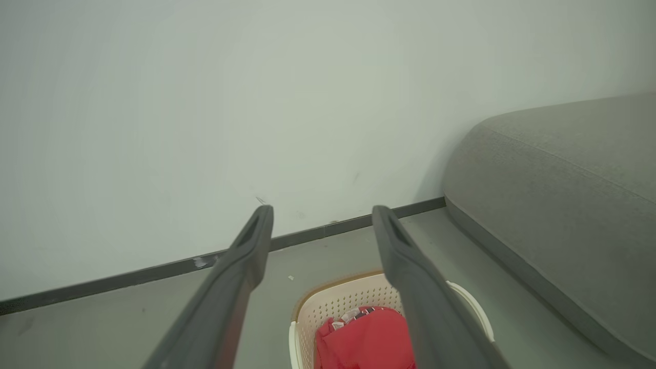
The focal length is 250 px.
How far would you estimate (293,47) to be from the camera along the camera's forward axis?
1.583ft

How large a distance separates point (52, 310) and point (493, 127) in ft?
3.868

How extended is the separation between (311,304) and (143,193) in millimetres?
432

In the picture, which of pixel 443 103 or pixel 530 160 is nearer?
pixel 530 160

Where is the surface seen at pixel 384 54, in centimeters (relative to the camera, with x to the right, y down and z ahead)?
(12.3, -27.0, 53.9)

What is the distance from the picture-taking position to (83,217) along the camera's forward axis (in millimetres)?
532

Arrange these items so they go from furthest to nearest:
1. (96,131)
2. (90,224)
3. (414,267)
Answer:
(90,224), (96,131), (414,267)

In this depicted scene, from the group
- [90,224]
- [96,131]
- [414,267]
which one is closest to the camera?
[414,267]

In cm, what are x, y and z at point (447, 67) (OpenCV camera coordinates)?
(28.7, -26.9, 59.7)

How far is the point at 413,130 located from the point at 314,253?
1.436ft

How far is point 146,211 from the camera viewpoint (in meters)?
0.570

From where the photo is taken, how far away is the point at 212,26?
427mm

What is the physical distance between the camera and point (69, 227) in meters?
0.534

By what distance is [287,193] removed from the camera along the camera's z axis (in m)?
0.662

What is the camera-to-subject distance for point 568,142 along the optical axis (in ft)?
1.530

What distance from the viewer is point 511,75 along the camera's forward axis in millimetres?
662

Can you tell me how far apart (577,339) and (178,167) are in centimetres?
92.5

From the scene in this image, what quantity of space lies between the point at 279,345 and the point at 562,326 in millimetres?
615

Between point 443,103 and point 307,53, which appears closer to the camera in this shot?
point 307,53

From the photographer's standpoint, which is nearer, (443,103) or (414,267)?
(414,267)

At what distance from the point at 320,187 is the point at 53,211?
0.590m

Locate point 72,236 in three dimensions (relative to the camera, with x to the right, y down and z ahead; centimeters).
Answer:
(-58.0, 12.9, 54.5)

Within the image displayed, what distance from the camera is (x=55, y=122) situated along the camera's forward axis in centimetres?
42.7
